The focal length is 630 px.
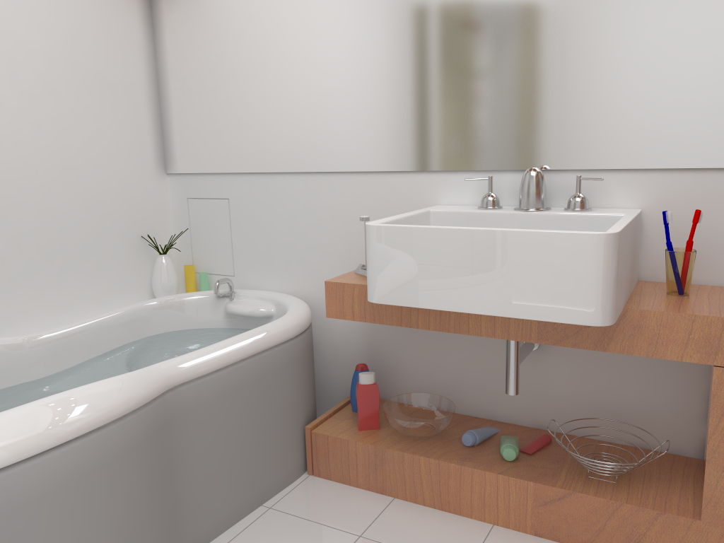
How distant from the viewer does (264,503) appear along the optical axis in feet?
6.70

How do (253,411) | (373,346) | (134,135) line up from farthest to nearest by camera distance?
(134,135), (373,346), (253,411)

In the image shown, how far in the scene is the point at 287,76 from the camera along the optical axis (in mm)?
2364

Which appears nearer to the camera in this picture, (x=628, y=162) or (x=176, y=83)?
(x=628, y=162)

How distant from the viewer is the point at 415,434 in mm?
2040

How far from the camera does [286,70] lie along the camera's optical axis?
7.75 feet

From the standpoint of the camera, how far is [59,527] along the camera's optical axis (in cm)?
123

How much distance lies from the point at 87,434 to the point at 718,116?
5.80ft

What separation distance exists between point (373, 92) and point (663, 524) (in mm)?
1595

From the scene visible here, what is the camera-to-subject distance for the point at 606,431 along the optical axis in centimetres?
203

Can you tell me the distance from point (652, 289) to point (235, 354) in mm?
1222

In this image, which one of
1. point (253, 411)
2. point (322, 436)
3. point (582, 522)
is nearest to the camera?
point (582, 522)

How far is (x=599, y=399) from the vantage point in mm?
2024

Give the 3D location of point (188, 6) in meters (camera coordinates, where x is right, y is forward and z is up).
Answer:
(-0.70, 2.53, 1.07)

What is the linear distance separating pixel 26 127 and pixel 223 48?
0.79 metres

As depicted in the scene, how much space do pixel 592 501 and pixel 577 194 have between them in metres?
0.87

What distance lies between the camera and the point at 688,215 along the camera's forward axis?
1.80 m

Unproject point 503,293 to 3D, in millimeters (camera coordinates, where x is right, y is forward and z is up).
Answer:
(349, 1543, -55)

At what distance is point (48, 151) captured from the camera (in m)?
2.27

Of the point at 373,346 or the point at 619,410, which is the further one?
the point at 373,346

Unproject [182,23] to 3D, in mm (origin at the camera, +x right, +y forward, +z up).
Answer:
(-732, 2562, 1012)

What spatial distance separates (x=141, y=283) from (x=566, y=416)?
5.86 ft

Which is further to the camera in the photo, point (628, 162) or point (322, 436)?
point (322, 436)
